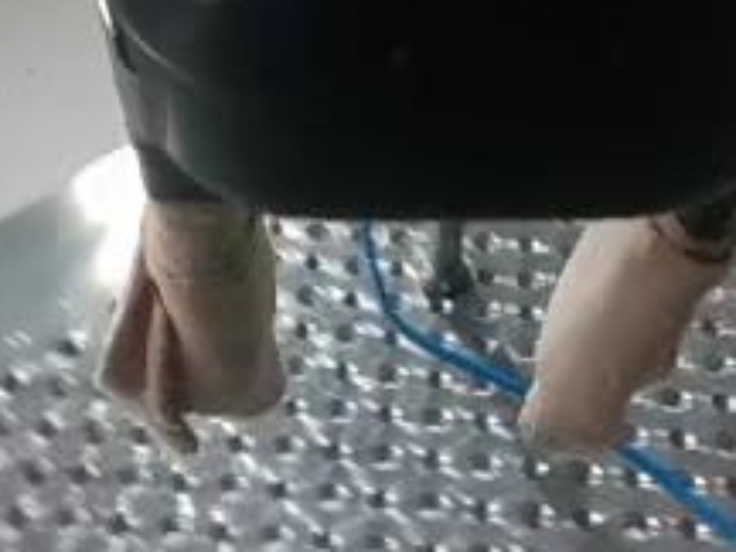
**Question:** From this vantage point, how far off is the post at (x=451, y=264) (cm)? Answer in JSON.
**Answer:** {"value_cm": 32.8}

